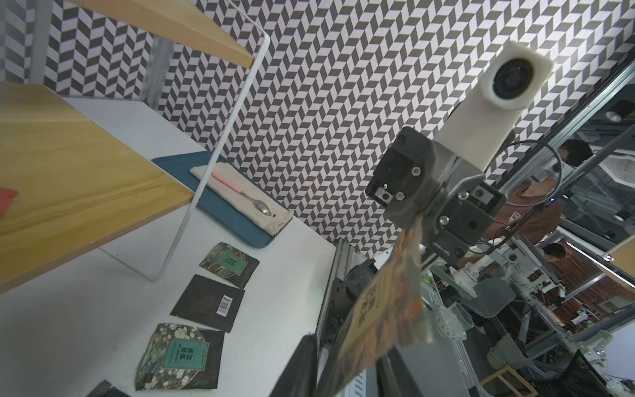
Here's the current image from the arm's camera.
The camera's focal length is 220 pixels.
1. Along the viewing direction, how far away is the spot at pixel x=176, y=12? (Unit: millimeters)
148 mm
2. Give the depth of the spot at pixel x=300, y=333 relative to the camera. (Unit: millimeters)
440 mm
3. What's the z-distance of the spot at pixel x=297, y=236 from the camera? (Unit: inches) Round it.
26 in
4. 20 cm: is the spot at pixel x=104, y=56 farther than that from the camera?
Yes
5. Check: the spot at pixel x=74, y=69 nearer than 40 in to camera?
Yes
